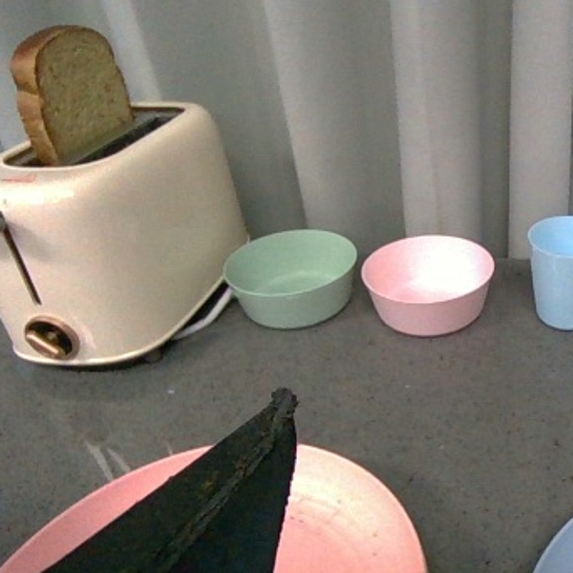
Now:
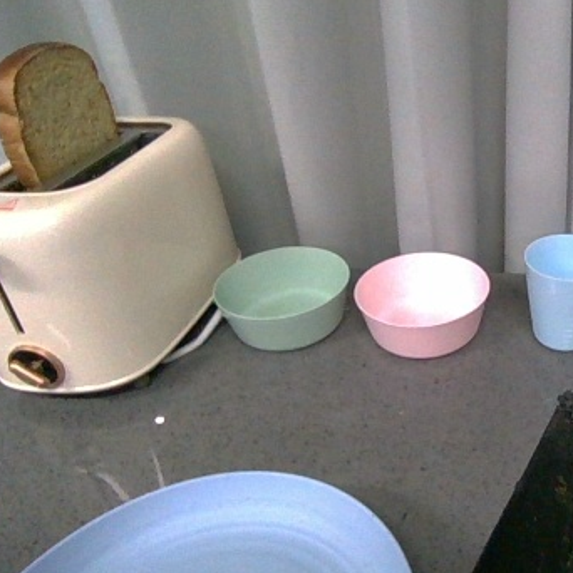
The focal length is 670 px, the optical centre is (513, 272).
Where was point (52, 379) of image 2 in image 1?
[67, 350]
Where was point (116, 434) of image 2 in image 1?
[128, 405]
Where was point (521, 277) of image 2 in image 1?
[525, 261]
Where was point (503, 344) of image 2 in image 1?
[506, 323]
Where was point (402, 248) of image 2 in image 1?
[409, 230]
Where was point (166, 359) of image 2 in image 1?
[177, 335]
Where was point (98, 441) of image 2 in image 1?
[110, 411]
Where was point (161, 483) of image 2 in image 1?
[170, 451]
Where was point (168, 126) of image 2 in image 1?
[181, 110]
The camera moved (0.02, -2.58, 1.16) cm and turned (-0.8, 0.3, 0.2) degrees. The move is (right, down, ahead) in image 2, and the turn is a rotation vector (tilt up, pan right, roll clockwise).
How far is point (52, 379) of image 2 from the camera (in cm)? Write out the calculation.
Same point in image 1: (67, 350)
Lens distortion: too large to triangulate
Depth by eye ≈ 48.8 cm
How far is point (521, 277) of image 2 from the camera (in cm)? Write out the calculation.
Same point in image 1: (525, 261)
Lens distortion: small
Without the rotation = (525, 261) rotated by (0.8, -0.3, -0.2) degrees = (521, 252)
Parallax in y = 252 − 277 = -25 px
Pixels from centre = 252 − 272 = -20 px
Depth = (focal length × move down − pixels from centre × move ahead) / parallax = (670 × (-2.58) − (-20) × 1.16) / (-25) = (-1728.6 − (-23.2)) / (-25) = -1705.4 / (-25) = 68.2 cm
